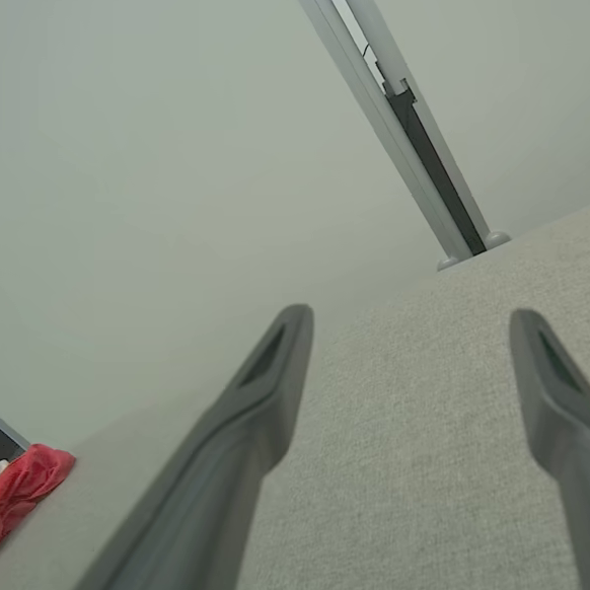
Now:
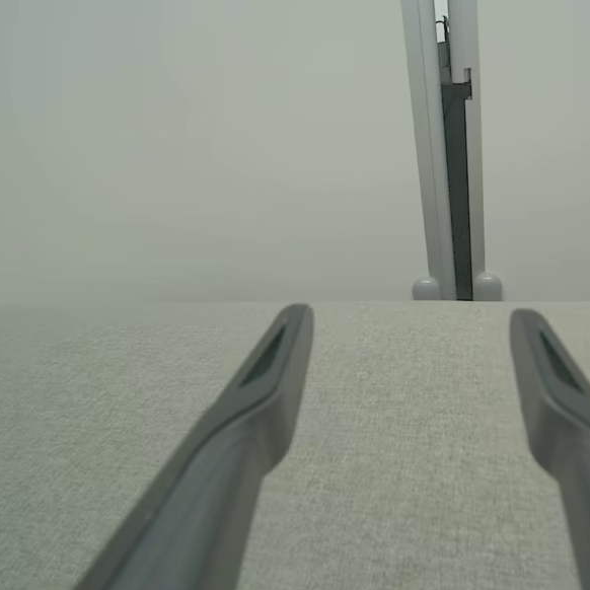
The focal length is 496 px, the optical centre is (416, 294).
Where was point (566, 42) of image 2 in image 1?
[469, 21]
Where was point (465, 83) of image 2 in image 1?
[406, 91]
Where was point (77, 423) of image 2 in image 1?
hidden
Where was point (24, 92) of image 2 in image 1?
[76, 250]
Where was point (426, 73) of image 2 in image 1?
[371, 96]
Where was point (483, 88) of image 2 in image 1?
[422, 90]
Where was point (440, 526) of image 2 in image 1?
[484, 391]
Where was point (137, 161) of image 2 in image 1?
[181, 265]
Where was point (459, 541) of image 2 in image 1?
[497, 393]
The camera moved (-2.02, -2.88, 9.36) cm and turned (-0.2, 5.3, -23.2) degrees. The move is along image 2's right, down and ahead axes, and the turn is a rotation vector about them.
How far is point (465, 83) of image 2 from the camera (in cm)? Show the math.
In image 1: (406, 91)
Lens distortion: small
Without the rotation = (406, 91) rotated by (0.2, -5.3, 23.2) degrees = (443, 93)
Disparity in x = 443 − 465 = -22 px
Pixels from centre = 443 − 416 = 27 px
Depth = (focal length × move right − pixels from centre × move ahead) ÷ disparity = (496 × (-2.02) − 27 × 9.36) ÷ (-22) = (-1001.92 − 252.72) ÷ (-22) = -1254.64 ÷ (-22) = 57.0 cm
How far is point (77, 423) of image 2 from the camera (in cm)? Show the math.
In image 1: hidden, so can't triangulate
Estimated depth ≈ 26.3 cm
